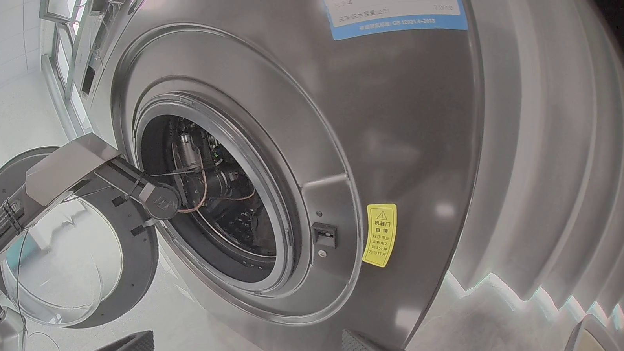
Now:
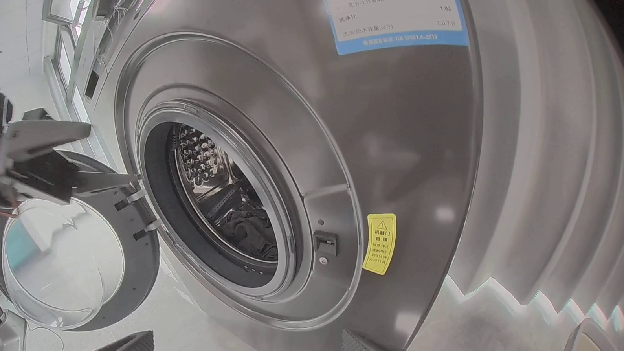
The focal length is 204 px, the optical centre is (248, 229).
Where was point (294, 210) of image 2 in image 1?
[292, 202]
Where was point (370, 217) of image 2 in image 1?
[370, 207]
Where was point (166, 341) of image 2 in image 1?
[166, 337]
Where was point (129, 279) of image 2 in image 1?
[127, 275]
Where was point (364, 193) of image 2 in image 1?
[363, 186]
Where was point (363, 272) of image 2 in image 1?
[363, 265]
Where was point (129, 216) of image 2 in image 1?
[127, 212]
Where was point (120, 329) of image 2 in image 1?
[119, 326]
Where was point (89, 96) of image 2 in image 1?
[85, 91]
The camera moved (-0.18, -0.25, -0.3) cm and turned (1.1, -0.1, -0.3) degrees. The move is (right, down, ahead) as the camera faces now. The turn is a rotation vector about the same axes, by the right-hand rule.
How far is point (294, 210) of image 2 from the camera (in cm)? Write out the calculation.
Match in image 1: (292, 202)
Lens distortion: small
With the camera's turn undone = (292, 202) rotated by (-1.1, 0.1, 0.3) degrees = (292, 206)
Shift in y = 206 − 210 = -4 px, too small to triangulate
Depth ≈ 17.7 cm
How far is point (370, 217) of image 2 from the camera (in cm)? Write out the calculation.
Match in image 1: (370, 207)
Lens distortion: too large to triangulate
Depth ≈ 12.5 cm
